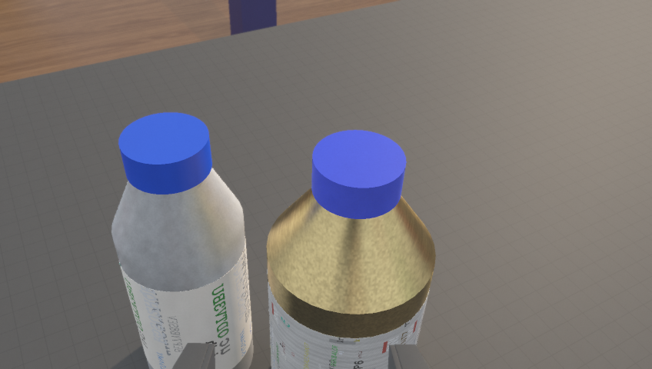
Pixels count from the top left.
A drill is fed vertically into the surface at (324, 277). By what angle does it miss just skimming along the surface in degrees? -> 34°
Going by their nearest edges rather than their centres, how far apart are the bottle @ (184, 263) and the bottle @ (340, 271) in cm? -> 1.2 centimetres
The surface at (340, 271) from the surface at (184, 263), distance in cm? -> 5.8 centimetres
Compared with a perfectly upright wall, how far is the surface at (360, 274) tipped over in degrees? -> 34°
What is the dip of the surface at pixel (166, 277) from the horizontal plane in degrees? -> 90°
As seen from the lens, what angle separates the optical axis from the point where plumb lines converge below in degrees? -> 49°
